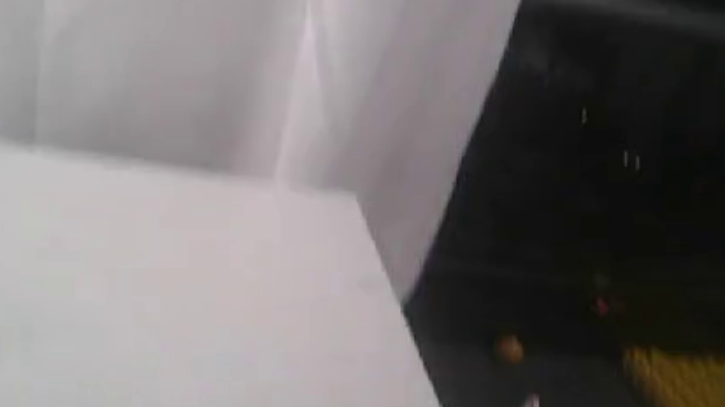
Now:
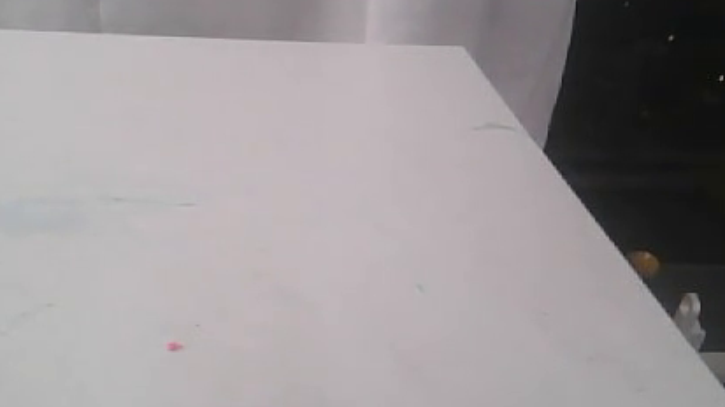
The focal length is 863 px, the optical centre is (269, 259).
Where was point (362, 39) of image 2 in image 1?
[273, 175]
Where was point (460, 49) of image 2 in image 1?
[353, 199]
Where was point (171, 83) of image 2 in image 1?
[98, 216]
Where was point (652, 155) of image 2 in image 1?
[532, 246]
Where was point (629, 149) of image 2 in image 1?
[512, 239]
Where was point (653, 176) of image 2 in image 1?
[531, 267]
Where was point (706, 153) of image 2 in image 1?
[579, 250]
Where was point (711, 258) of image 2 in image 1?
[573, 351]
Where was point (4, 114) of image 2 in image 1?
out of view
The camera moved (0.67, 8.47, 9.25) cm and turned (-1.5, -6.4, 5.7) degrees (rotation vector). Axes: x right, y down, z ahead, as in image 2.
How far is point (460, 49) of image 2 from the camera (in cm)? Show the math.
In image 1: (353, 199)
Lens distortion: small
Corrected for the turn = (353, 199) rotated by (1.5, 6.4, -5.7) degrees = (444, 162)
Parallax in y = 162 − 49 = 113 px
Pixels from centre = 162 − 259 = -97 px
Depth = (focal length × move down − pixels from centre × move ahead) / parallax = (863 × 8.47 − (-97) × 9.25) / 113 = (7309.61 − (-897.25)) / 113 = 8206.86 / 113 = 72.6 cm
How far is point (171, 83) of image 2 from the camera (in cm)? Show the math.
In image 1: (98, 216)
Lens distortion: small
Corrected for the turn = (98, 216) rotated by (1.5, 6.4, -5.7) degrees = (192, 206)
Parallax in y = 206 − 83 = 123 px
Pixels from centre = 206 − 259 = -53 px
Depth = (focal length × move down − pixels from centre × move ahead) / parallax = (863 × 8.47 − (-53) × 9.25) / 123 = (7309.61 − (-490.25)) / 123 = 7799.86 / 123 = 63.4 cm
